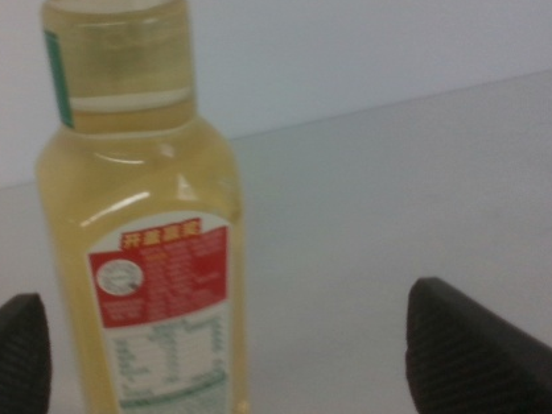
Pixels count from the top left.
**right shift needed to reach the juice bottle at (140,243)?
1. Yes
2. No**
2

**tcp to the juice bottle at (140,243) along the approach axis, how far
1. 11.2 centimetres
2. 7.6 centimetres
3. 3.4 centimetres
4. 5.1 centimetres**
4

